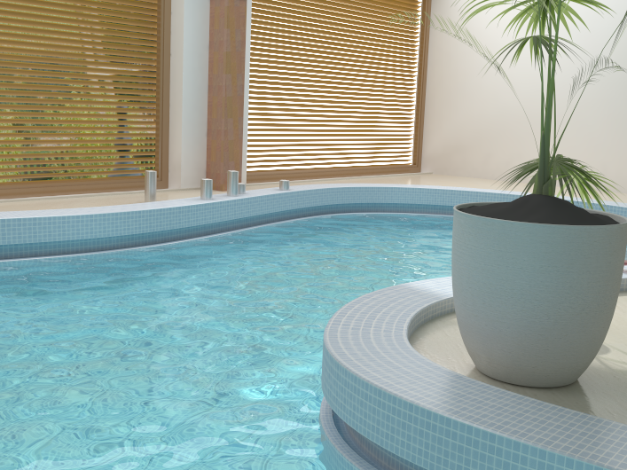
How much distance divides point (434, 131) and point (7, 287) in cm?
893

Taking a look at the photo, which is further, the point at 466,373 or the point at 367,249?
the point at 367,249

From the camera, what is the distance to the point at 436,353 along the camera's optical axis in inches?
132

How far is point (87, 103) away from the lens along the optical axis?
849 cm

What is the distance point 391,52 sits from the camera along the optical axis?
41.2ft

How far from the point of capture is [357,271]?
6.21 metres

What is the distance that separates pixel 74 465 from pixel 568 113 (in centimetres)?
1012

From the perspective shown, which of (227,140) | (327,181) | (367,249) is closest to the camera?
(367,249)

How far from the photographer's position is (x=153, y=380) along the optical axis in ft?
11.9

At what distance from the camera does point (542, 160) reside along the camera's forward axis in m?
3.02

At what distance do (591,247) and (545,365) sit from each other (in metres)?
0.47

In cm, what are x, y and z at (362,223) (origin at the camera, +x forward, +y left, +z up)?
(879, -55, 12)

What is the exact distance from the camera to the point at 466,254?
2.96m

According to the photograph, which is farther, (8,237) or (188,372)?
(8,237)

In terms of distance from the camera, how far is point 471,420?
2.44m

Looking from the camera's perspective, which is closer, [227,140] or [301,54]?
[227,140]

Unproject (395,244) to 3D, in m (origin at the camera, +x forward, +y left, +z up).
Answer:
(7.56, -0.79, -0.09)

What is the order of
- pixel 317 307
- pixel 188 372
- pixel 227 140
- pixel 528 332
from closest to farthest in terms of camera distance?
pixel 528 332 → pixel 188 372 → pixel 317 307 → pixel 227 140

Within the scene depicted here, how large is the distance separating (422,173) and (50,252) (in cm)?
762

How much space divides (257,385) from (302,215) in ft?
18.3

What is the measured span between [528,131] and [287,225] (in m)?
5.12

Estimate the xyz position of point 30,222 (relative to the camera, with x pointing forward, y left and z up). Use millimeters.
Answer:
(6086, 2190, 100)

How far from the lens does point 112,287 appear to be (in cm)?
534
